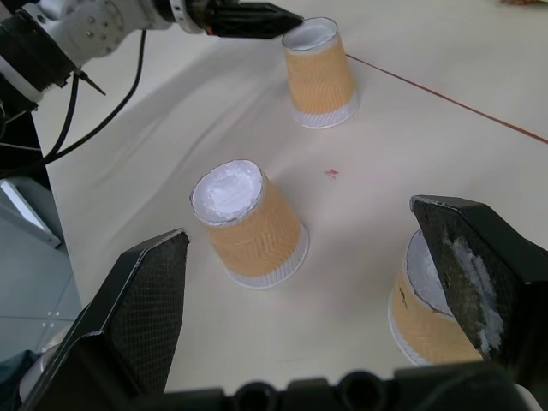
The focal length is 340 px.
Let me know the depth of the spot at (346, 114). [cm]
Approximately 34.6 cm
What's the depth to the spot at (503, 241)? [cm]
Approximately 6.5 cm
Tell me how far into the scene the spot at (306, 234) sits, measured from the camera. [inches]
Approximately 10.9 in
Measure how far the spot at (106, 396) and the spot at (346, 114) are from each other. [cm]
Approximately 33.1 cm
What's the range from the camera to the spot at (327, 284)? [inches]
Approximately 10.1 in
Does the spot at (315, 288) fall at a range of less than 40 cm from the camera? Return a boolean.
True
